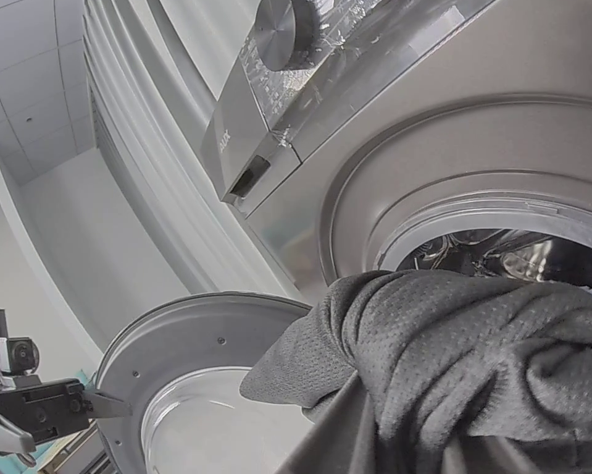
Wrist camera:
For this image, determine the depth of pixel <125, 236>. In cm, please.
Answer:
Around 391.9 cm.
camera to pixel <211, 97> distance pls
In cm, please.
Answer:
It's about 128.1 cm away.
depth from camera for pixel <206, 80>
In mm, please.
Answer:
1255 mm, roughly.
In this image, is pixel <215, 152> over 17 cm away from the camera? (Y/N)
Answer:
Y
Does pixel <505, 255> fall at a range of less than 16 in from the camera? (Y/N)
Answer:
N
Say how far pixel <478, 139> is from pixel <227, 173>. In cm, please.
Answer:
Looks like 30.9 cm.
